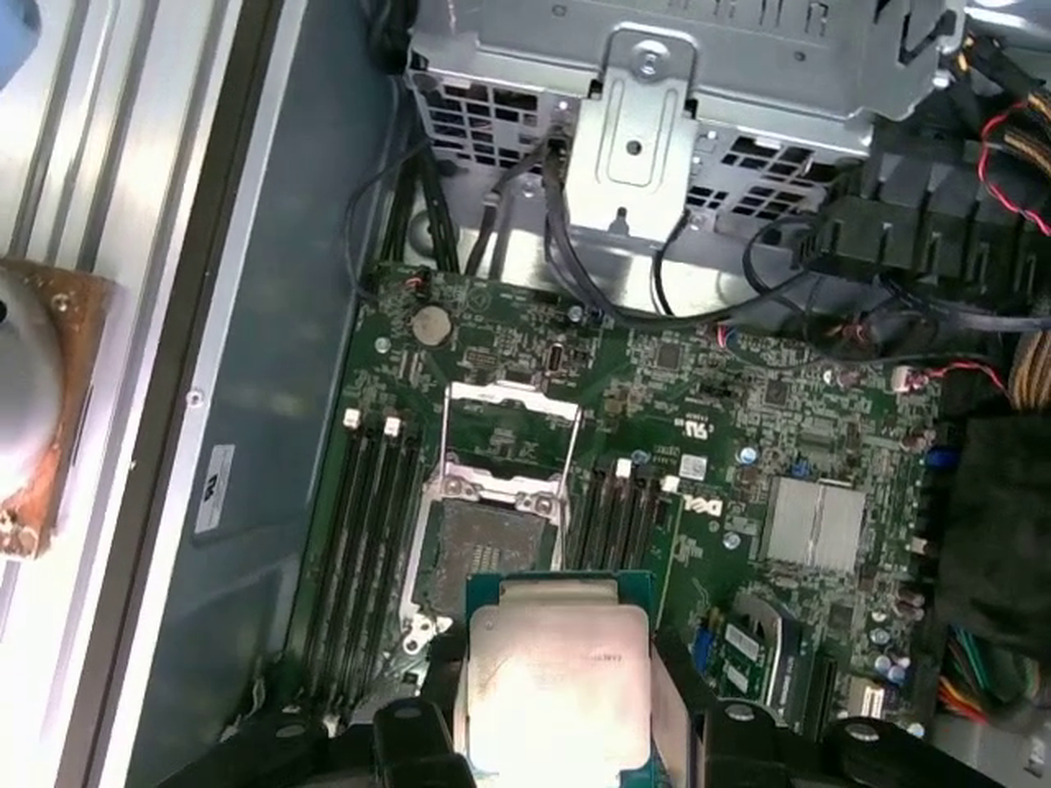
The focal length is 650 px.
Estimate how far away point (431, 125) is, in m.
0.32
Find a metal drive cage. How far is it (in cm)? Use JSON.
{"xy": [657, 99], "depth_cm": 26.2}
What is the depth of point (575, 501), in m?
0.33
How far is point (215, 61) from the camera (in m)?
0.37
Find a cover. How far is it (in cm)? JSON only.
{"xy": [511, 394], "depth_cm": 28.7}
